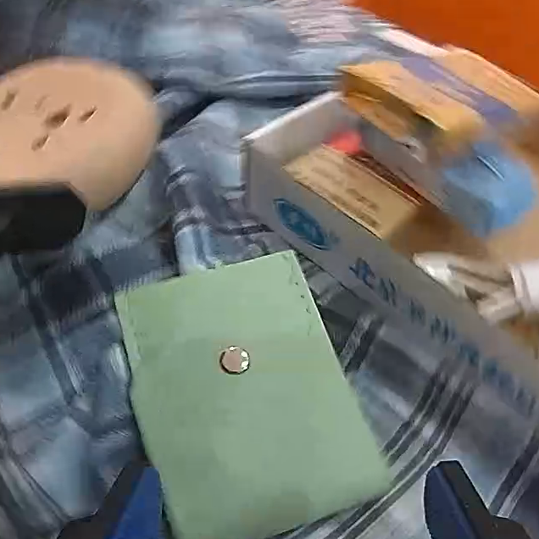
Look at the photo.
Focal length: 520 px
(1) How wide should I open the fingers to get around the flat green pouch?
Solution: Approximately 7.2 cm.
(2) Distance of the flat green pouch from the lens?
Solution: Close to 17.0 cm.
